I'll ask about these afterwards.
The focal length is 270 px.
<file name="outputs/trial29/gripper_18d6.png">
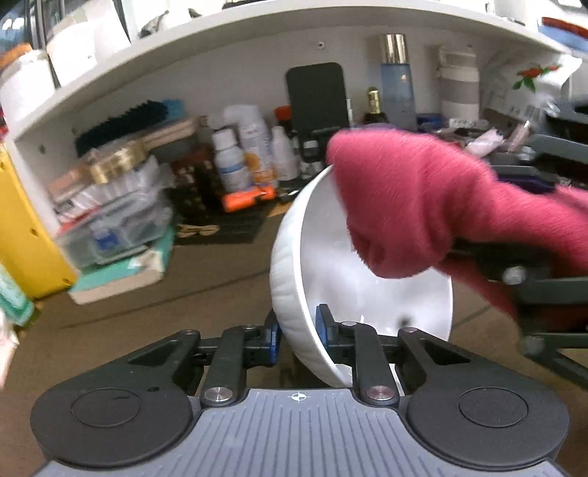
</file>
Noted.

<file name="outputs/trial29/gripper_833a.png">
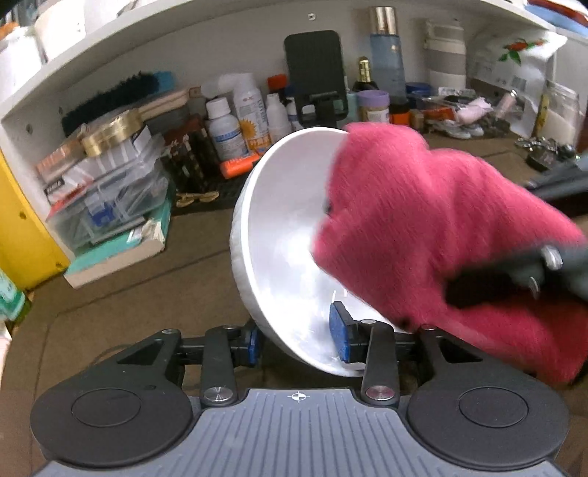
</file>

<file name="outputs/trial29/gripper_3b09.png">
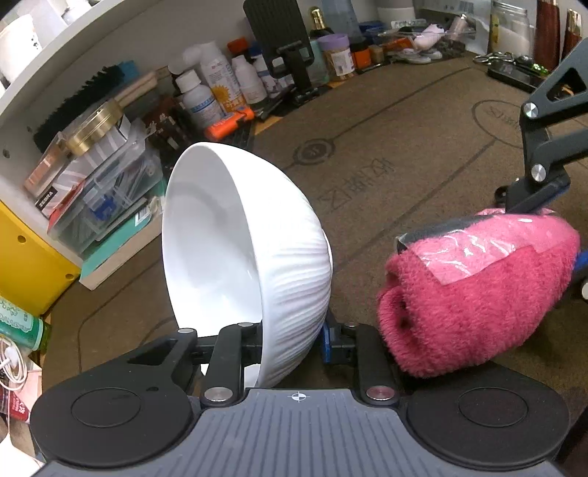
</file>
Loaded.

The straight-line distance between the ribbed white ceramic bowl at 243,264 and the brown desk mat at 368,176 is 0.129 m.
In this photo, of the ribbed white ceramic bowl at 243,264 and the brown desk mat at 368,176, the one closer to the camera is the ribbed white ceramic bowl.
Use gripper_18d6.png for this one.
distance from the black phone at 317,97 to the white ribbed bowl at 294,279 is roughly 0.257 m
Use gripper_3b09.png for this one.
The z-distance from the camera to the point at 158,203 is 0.266 m.
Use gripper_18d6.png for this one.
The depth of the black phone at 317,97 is 0.277 m.
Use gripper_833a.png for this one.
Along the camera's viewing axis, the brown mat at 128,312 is 0.209 m out.
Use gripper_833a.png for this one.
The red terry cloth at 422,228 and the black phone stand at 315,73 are 0.264 m apart.
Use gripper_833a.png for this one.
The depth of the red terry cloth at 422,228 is 0.093 m.
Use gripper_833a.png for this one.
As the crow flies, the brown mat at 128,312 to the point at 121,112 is 0.257 m.
